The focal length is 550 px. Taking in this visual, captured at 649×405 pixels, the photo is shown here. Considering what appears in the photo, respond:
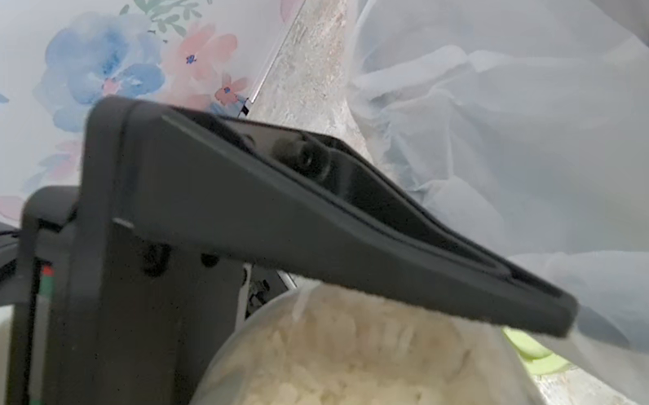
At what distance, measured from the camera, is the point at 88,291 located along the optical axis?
103 millimetres

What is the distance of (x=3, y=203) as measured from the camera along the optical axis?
2.271 feet

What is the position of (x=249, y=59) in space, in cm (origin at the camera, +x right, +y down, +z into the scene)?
(-9.7, -17.8, 75.9)

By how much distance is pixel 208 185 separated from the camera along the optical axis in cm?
9.7

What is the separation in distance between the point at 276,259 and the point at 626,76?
20.8 cm

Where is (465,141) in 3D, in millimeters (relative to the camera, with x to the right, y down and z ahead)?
(53, -21, 200)

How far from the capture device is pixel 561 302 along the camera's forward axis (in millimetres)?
93

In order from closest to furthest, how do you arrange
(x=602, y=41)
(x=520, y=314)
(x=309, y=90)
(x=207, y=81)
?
(x=520, y=314)
(x=602, y=41)
(x=309, y=90)
(x=207, y=81)

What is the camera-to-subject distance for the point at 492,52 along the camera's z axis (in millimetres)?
215

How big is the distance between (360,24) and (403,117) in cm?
3.9

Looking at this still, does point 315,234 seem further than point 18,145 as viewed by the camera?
No

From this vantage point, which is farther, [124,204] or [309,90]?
[309,90]

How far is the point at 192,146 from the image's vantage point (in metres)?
0.097

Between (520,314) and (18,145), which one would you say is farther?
(18,145)

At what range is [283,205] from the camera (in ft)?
0.312

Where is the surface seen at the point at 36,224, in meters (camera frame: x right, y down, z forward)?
(-0.054, 0.004, 0.112)

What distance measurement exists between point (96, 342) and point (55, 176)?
0.666m

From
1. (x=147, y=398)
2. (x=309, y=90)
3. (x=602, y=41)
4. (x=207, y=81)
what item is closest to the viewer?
(x=147, y=398)

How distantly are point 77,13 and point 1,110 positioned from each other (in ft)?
0.419

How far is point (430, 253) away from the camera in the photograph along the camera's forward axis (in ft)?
0.311

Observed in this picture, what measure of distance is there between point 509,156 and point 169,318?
14.4 centimetres

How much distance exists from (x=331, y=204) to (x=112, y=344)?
0.156ft

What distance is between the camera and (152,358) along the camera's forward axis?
0.114 metres
